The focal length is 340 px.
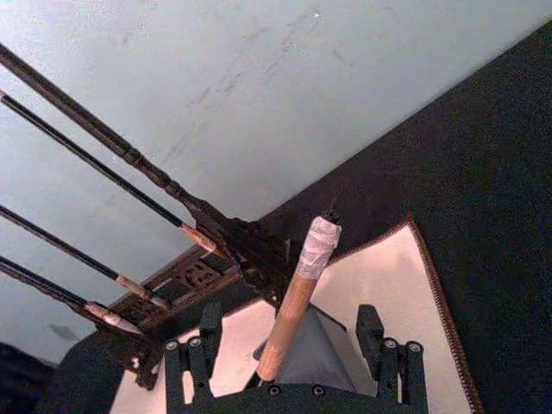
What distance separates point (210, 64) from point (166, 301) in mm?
271

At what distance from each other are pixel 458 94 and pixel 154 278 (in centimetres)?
37.4

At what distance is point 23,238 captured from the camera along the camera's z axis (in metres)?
0.599

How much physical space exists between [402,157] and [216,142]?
228mm

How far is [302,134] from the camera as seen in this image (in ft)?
1.388

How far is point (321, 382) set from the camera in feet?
0.651

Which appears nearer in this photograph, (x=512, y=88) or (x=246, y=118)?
(x=512, y=88)

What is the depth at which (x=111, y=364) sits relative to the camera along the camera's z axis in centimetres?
60.3

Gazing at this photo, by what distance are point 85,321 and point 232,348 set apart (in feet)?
1.892

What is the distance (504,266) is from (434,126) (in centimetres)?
17.8

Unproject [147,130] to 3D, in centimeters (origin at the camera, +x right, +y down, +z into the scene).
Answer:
(-16.2, -9.9, 43.6)

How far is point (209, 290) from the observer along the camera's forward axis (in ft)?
1.201

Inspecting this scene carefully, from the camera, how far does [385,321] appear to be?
0.836 ft

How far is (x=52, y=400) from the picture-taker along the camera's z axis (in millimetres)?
728

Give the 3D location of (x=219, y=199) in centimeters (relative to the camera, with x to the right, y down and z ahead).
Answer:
(-8.0, -1.1, 50.3)

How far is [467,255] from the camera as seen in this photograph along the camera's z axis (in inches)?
9.45

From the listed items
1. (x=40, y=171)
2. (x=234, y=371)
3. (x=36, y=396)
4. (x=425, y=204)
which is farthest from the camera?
(x=36, y=396)

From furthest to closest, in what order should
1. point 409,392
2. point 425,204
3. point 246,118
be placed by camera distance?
1. point 246,118
2. point 425,204
3. point 409,392

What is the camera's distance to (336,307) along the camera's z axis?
11.73 inches

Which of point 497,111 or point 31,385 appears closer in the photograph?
point 497,111

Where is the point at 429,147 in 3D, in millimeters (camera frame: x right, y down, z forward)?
(154, -59, 334)

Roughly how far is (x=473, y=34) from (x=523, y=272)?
9.94 inches

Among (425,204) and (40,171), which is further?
(40,171)
